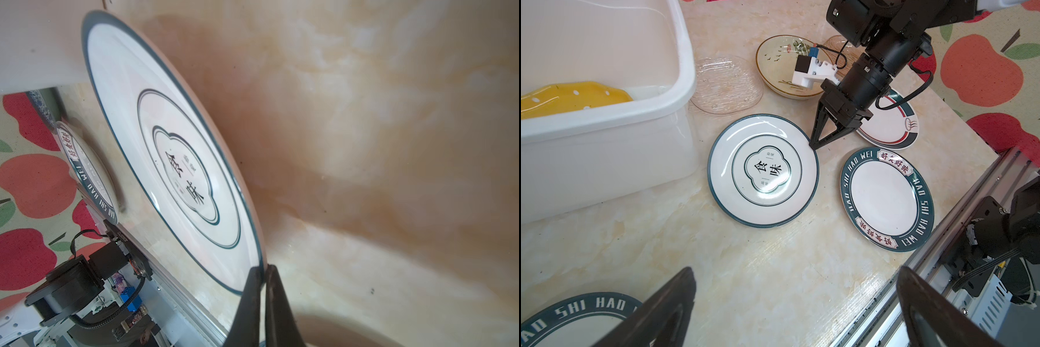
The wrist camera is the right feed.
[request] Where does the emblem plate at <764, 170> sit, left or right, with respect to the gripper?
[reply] I'd say left.
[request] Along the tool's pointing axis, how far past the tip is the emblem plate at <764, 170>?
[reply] Looks like 0.25m.
